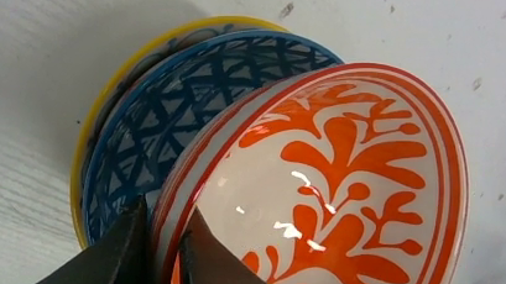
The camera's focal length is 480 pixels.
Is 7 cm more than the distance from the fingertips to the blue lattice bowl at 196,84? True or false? true
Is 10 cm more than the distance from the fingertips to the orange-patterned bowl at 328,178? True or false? true
